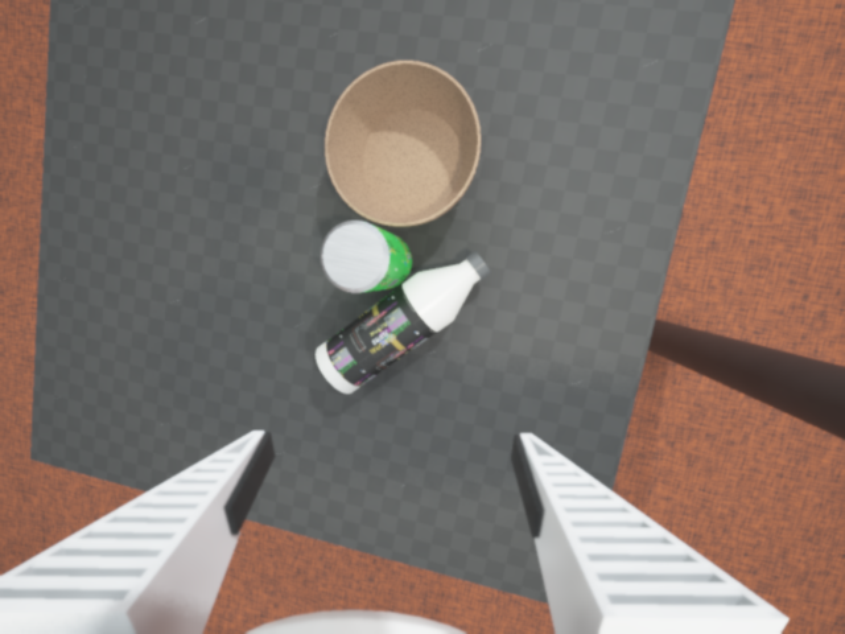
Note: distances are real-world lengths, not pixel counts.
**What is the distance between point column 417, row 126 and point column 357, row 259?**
about 0.198 m

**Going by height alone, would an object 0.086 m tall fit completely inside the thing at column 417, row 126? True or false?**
false

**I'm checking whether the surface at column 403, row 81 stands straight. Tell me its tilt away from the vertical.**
about 15 degrees

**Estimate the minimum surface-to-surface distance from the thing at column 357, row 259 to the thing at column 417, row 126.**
about 0.006 m

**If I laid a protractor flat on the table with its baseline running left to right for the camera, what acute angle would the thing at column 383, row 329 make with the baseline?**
about 36 degrees

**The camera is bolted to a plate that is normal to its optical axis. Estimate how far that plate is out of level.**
about 11 degrees

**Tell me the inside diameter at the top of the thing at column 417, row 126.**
about 0.155 m

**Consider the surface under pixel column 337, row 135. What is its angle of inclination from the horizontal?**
about 81 degrees

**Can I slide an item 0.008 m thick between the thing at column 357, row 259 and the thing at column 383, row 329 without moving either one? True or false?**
false

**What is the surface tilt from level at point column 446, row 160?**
about 0 degrees

